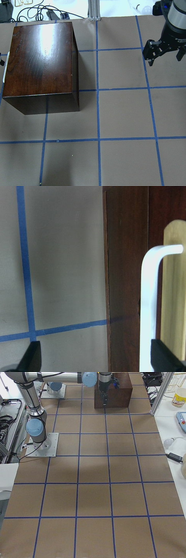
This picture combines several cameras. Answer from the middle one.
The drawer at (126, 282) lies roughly 0.118 m from the fingertips.
